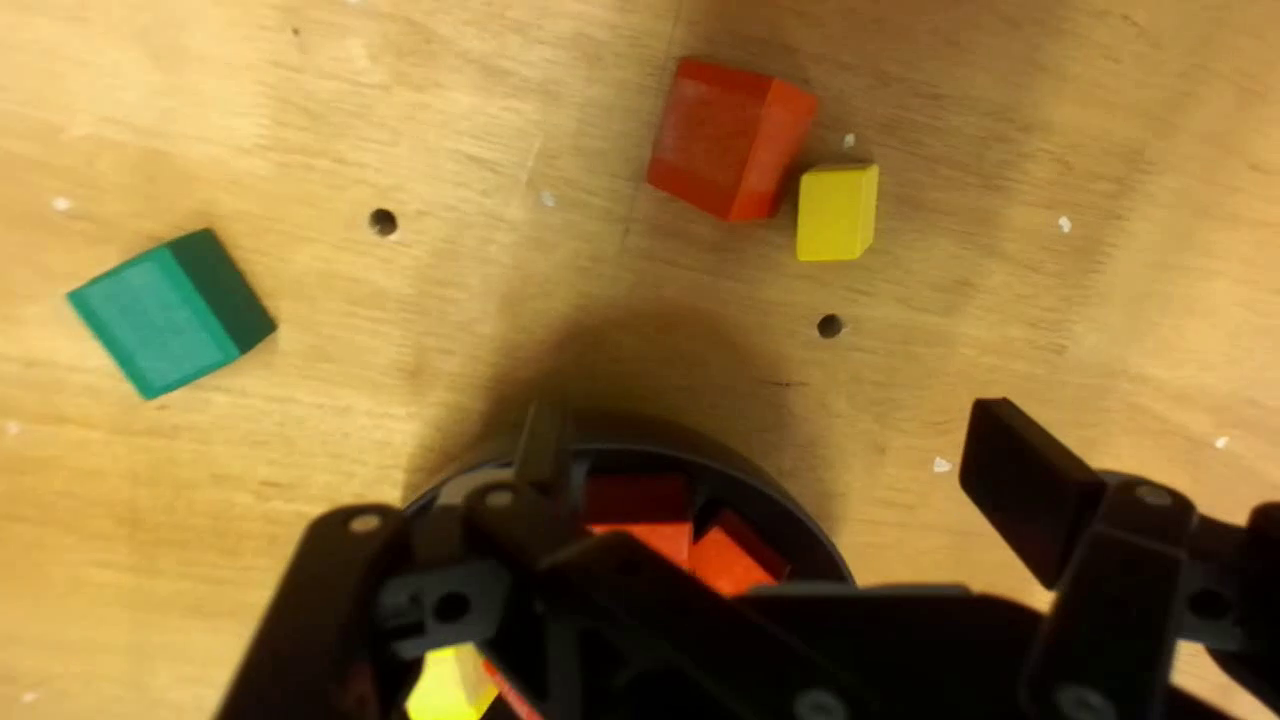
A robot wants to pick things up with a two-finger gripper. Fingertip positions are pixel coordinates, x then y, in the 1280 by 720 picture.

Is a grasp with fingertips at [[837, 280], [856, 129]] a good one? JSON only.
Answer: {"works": true}

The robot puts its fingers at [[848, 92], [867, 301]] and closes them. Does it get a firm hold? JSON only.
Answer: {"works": true}

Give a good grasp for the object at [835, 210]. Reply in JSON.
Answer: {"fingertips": [[830, 291], [844, 116]]}

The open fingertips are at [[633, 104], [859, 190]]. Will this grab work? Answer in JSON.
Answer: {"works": false, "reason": "slips"}

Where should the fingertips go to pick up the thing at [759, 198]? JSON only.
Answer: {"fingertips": [[638, 234], [829, 33]]}

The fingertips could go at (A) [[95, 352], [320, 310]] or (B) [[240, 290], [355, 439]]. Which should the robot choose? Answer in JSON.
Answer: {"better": "A", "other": "finger_hits_object"}

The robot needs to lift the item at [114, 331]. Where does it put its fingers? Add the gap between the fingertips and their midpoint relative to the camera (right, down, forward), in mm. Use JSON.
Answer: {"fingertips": [[122, 223], [259, 379]], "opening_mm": 64, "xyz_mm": [-150, -20, 246]}

